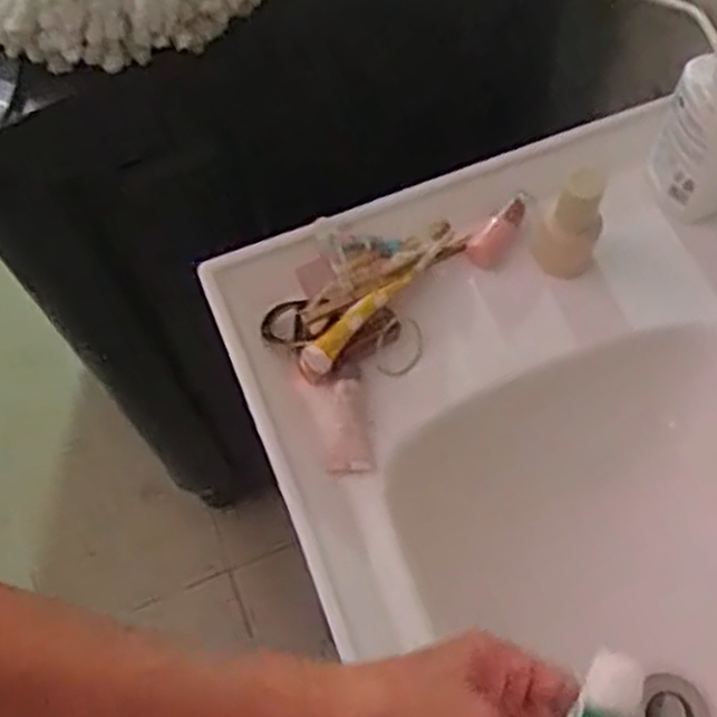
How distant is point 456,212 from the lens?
62.6 centimetres

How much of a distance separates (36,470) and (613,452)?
1.12m

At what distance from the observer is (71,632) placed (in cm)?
36.1

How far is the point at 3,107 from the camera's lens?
0.62 m

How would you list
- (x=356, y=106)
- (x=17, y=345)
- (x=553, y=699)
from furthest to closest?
(x=17, y=345) → (x=356, y=106) → (x=553, y=699)

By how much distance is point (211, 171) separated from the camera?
0.75 metres

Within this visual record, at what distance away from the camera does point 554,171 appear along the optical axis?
25.11 inches

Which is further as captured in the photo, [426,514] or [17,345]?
[17,345]

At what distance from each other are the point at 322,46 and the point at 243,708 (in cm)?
52.0

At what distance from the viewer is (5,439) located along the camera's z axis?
1459 millimetres

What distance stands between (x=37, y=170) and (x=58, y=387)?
79.9 cm

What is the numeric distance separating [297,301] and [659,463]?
28.5 cm

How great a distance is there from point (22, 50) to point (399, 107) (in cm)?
34.5

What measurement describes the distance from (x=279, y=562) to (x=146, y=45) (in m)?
0.89

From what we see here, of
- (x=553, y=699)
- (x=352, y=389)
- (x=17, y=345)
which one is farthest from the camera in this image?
(x=17, y=345)

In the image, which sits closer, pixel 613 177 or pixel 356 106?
pixel 613 177

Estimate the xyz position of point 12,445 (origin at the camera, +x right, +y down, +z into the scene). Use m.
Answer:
(-0.573, 0.144, 1.457)

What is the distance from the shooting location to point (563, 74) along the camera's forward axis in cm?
85.2

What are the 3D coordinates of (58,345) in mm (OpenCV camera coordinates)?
(-481, -22, 1405)

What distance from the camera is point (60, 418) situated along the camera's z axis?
1.44 meters

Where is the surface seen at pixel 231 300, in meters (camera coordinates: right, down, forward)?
(-0.090, -0.041, 0.619)

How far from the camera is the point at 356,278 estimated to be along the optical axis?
594mm

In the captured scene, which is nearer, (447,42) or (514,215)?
(514,215)
